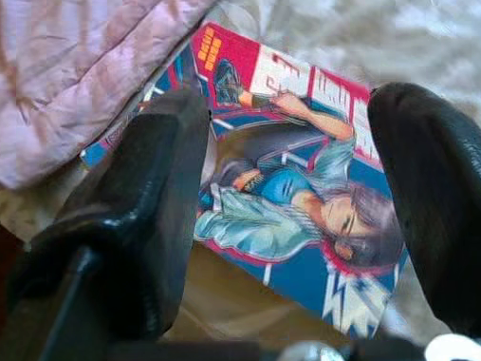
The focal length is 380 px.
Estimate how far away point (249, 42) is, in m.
0.286
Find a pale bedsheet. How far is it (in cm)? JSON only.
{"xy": [470, 7], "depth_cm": 30.6}
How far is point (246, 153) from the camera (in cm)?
24.4
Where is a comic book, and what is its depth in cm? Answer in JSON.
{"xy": [296, 208], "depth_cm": 22.5}
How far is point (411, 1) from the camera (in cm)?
31.2
